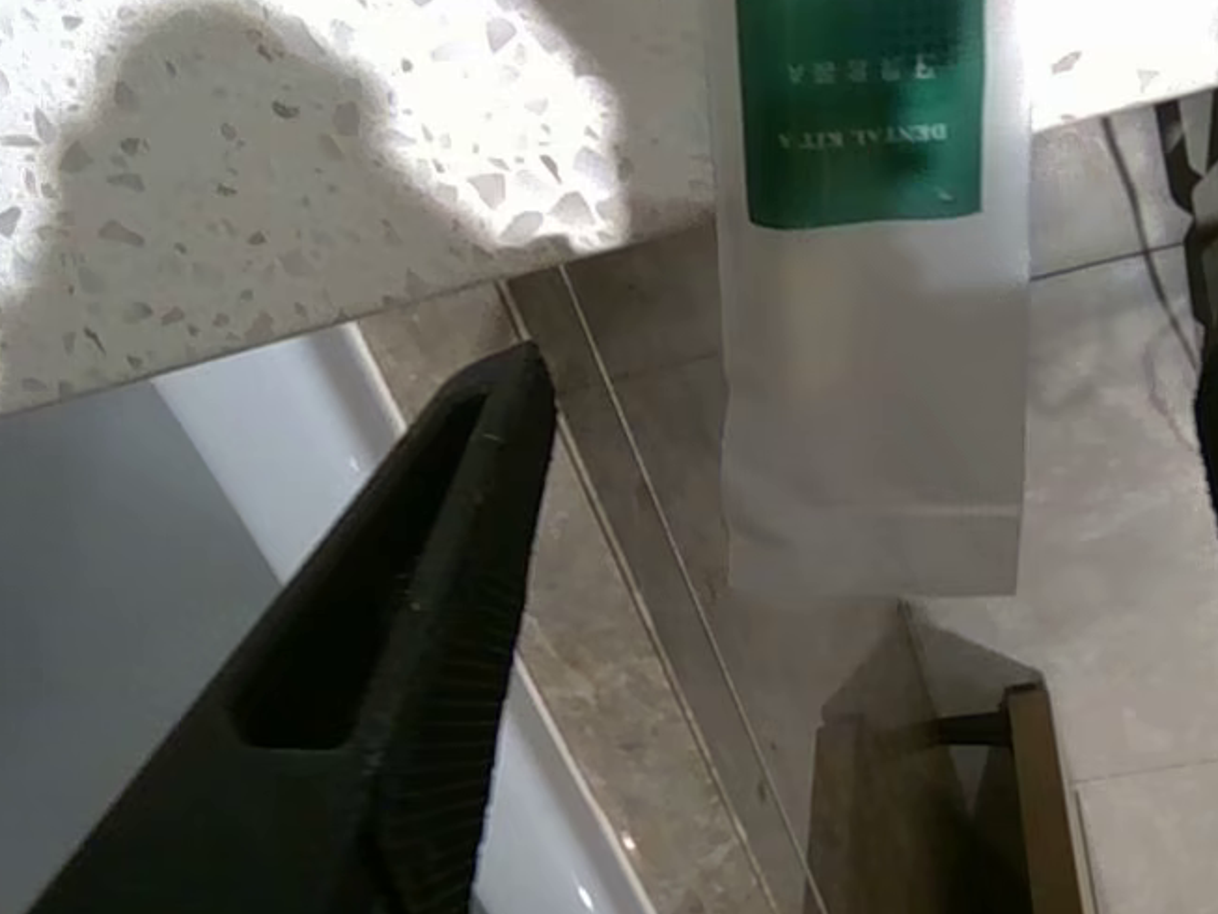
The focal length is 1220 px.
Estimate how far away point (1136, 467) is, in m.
1.17
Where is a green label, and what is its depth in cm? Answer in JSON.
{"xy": [864, 41], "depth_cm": 13.3}
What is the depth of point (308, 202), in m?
0.16
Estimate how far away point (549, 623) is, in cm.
52.8
